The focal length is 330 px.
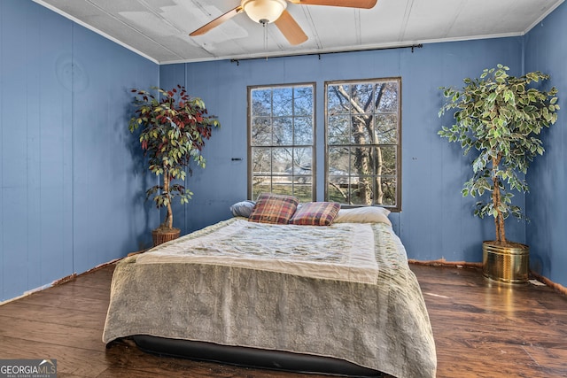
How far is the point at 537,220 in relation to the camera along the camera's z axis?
139 inches

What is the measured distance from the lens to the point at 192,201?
15.6 ft

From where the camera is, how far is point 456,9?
10.5 feet

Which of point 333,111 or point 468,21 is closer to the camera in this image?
point 468,21

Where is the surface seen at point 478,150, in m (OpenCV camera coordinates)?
(2.24, -0.45, 3.76)

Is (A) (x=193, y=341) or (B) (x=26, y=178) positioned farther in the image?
(B) (x=26, y=178)

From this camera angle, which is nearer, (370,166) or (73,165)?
(73,165)

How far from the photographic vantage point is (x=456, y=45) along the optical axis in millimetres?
3928

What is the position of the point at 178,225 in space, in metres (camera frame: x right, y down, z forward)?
(-1.54, 0.53, 4.79)

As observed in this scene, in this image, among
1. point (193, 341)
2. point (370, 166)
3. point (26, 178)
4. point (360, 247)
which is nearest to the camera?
point (193, 341)

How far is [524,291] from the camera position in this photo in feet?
10.1

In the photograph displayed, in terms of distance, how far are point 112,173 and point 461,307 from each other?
12.9ft

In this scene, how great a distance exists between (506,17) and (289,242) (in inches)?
128

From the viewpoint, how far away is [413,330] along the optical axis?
160 centimetres

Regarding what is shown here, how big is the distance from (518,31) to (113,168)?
16.4 feet

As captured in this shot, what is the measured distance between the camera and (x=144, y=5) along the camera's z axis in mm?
3146

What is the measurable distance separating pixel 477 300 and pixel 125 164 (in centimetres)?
412

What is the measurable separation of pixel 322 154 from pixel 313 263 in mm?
2595

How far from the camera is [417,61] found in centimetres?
404

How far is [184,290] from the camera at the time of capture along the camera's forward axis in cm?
194

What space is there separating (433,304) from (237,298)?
183 cm

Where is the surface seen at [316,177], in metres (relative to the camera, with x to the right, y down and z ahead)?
(0.44, -0.15, 4.36)

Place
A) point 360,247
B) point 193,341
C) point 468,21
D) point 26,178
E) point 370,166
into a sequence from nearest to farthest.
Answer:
point 193,341
point 360,247
point 26,178
point 468,21
point 370,166
